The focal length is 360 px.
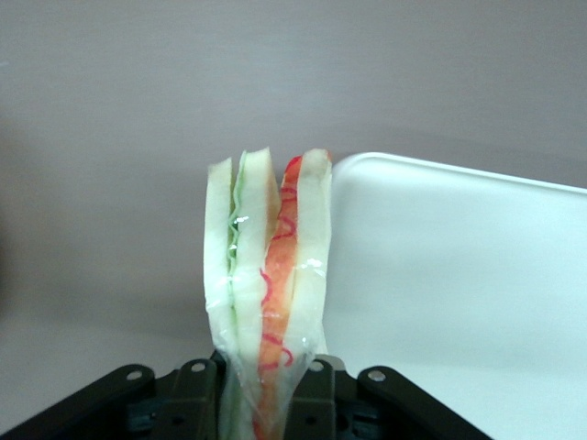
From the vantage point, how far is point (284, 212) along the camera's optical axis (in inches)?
5.58

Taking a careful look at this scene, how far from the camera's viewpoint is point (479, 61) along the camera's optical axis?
243mm

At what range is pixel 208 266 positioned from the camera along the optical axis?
5.26 inches

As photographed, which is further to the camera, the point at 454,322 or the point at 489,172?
the point at 454,322

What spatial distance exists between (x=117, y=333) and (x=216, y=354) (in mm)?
215

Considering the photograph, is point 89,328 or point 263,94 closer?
point 263,94

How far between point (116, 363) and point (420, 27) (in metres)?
0.355

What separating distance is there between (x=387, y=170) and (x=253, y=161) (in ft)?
0.423

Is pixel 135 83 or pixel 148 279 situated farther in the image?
pixel 148 279

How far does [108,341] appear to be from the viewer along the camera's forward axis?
301 millimetres

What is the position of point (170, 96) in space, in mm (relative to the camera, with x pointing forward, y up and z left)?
(252, 91, 90)

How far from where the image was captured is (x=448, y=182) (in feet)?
0.854

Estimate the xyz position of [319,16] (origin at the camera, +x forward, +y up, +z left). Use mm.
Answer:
(238, 140, -16)

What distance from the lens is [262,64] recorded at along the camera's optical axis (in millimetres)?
246

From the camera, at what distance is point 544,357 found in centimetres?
29.7

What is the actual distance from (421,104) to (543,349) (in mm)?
228

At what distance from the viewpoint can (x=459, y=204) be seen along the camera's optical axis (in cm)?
26.4

